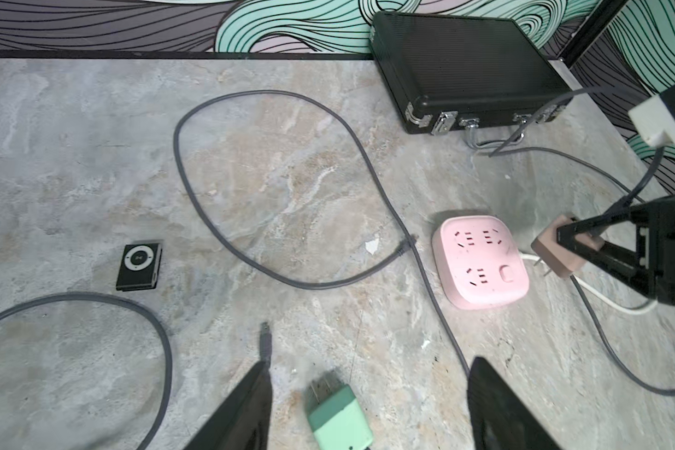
(1) To keep the pink power strip at pixel <484, 280> from colliding with the green adapter at pixel <343, 435>, which sideways direction in the image should it not be moved, right or left?
Solution: left
(2) Treating the image as a 2D array with row 0 at the bottom, is the pink power strip at pixel <484, 280> in a lower-numbered row than the green adapter at pixel <343, 435>?
Solution: no
(3) To stop the green adapter at pixel <343, 435> from being pushed sideways into the pink power strip at pixel <484, 280>, which side of the green adapter at pixel <343, 435> should a stopper go on, right or left, as the camera sees it?
Solution: right
